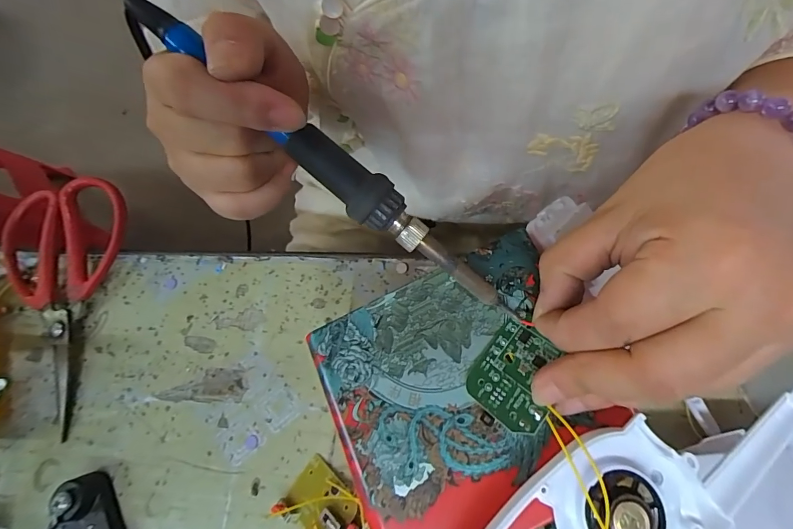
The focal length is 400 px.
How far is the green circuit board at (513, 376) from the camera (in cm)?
16.1
